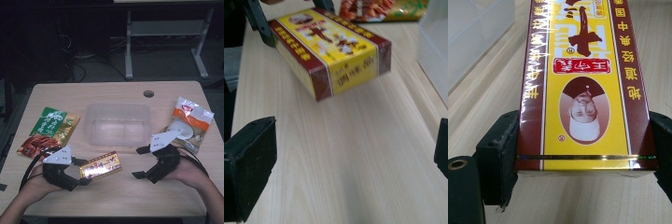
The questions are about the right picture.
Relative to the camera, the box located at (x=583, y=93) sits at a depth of 8.7 centimeters.
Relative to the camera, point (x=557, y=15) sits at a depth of 11.9 centimeters.
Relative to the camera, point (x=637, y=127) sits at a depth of 8.1 centimeters.
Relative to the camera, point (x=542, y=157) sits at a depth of 7.7 centimeters.
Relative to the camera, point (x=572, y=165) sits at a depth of 7.6 centimeters.
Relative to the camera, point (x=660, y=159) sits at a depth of 7.7 centimeters.
